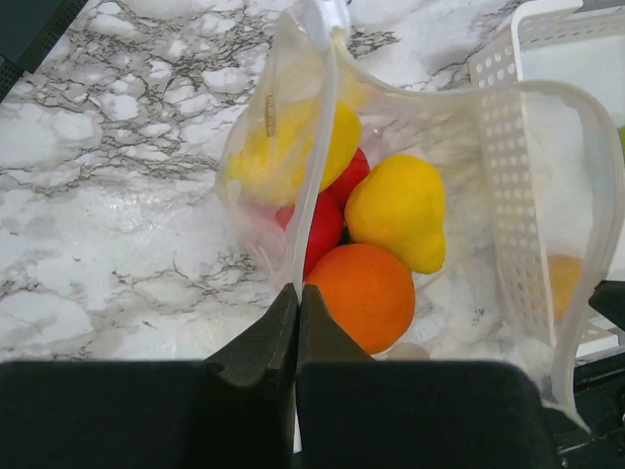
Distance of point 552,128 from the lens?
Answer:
Approx. 39.9 cm
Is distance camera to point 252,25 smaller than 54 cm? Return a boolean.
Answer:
True
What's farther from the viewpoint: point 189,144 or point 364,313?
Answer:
Point 189,144
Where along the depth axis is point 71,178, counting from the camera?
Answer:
Approx. 34.7 cm
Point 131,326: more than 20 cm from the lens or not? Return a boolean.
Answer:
True
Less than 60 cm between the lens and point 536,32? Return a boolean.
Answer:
True
